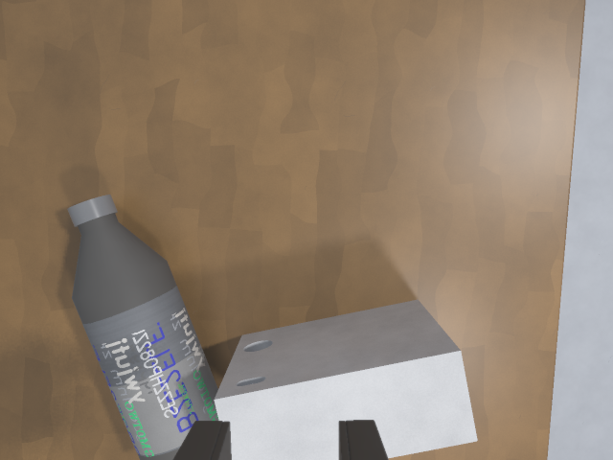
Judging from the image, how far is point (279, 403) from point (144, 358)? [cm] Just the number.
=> 10
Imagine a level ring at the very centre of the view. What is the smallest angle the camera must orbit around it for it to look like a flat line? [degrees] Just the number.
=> 84
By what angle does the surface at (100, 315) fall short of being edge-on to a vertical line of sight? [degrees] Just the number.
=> 76
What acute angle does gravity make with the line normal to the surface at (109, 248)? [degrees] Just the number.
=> 37
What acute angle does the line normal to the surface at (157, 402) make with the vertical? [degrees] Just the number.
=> 9
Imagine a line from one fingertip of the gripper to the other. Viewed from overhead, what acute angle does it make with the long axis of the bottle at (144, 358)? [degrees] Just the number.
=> 71
